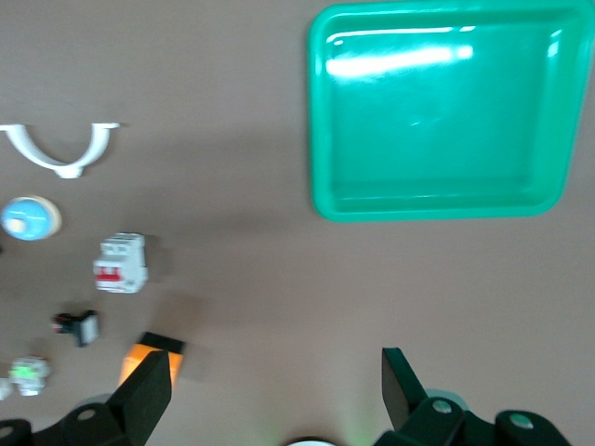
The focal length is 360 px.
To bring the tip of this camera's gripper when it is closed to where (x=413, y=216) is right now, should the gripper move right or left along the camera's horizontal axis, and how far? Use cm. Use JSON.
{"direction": "right", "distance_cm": 16.7}

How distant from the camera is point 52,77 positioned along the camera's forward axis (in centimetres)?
46.4

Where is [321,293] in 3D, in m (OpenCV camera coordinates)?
(0.034, 0.107, 0.561)

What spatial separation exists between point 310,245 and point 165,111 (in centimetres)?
27.2

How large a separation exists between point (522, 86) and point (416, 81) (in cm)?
13.6

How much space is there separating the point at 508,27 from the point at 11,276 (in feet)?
2.588

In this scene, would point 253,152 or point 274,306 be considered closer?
point 253,152

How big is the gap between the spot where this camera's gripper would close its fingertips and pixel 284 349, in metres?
0.459

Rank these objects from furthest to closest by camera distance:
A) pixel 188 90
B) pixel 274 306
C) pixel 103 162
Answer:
pixel 274 306, pixel 103 162, pixel 188 90

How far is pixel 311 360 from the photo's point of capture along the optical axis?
60.4cm

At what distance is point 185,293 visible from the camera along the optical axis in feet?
1.856

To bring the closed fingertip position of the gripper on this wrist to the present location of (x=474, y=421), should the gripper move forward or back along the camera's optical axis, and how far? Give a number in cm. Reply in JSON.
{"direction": "back", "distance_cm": 6.0}

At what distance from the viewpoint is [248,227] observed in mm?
528

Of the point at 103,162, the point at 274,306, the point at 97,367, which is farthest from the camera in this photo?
the point at 97,367

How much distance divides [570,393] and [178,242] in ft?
2.321

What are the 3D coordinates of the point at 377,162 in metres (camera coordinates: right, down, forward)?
(0.107, -0.085, 0.492)

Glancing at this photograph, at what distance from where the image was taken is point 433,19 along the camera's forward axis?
1.385ft

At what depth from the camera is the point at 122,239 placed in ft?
1.688

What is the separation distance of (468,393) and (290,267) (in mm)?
392

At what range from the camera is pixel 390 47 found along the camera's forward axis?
44.5 centimetres

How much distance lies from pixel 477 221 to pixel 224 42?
423 millimetres

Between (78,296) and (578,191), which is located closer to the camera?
(578,191)

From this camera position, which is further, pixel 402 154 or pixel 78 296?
pixel 78 296

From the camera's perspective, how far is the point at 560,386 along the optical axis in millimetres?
614

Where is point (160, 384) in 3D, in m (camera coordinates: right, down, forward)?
(-0.054, 0.062, 0.140)

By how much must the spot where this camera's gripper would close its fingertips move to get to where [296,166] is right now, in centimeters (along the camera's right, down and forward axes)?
(0.6, -13.9, 33.4)

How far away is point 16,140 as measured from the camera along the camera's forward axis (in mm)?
472
